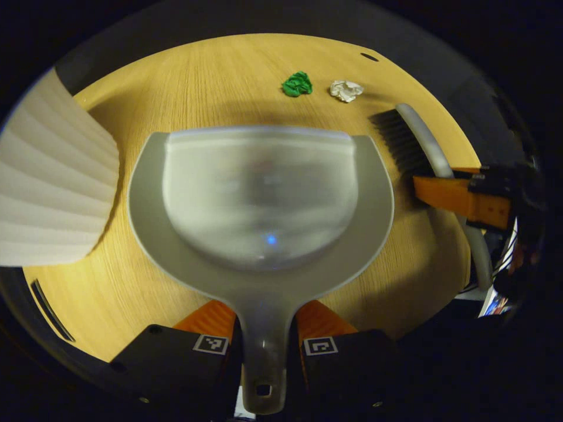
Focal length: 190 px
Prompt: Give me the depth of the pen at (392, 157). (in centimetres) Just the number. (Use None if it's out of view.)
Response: None

Prompt: Find out if the grey dustpan at (261, 193) is farther than 30 cm from the camera
(Use None if it's out of view.)
Response: no

Prompt: How far from pixel (249, 162) is pixel (185, 235) (centimetres)? Just the number.
Response: 9.3

Prompt: depth of pixel (192, 162)
(in centimetres) Just the number.
Response: 15.3

